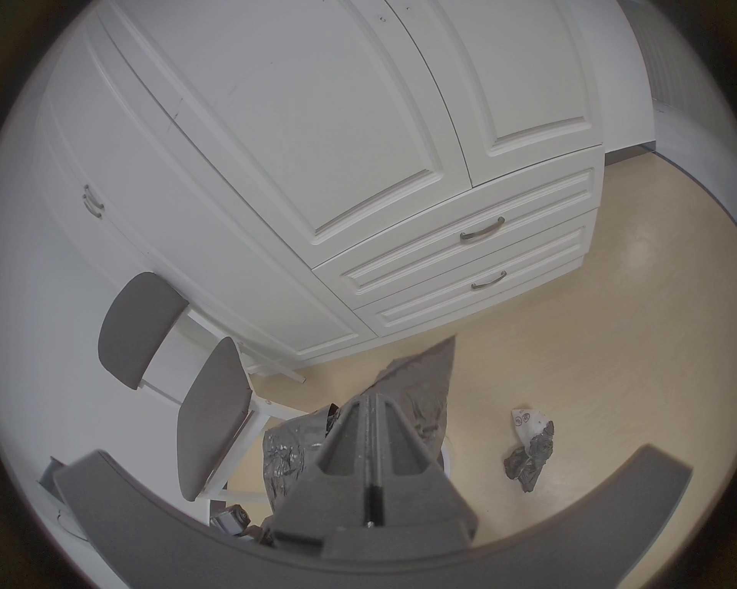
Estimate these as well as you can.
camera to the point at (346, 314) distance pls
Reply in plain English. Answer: The camera is separated from the point at (346, 314) by 59.8 centimeters.
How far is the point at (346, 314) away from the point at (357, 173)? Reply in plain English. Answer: The point at (357, 173) lies at a distance from the point at (346, 314) of about 39.4 centimeters.
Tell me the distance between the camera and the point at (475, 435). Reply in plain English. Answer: Measured from the camera, the point at (475, 435) is 43.0 centimeters away.
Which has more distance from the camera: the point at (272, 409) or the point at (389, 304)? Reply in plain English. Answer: Out of the point at (389, 304) and the point at (272, 409), the one further from the camera is the point at (389, 304).
